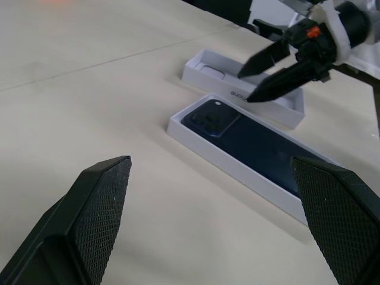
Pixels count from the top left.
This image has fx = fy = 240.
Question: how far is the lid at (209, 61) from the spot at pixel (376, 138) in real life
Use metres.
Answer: 0.296 m

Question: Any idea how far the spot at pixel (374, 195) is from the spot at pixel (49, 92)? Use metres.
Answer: 0.266 m

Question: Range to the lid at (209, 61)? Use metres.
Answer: 0.387 m

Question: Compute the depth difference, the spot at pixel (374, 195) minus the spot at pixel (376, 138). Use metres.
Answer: -0.302 m

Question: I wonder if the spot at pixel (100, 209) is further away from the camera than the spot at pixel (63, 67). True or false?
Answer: false

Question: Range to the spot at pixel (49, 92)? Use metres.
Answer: 0.234 m

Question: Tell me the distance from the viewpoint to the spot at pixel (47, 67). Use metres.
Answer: 0.265 m

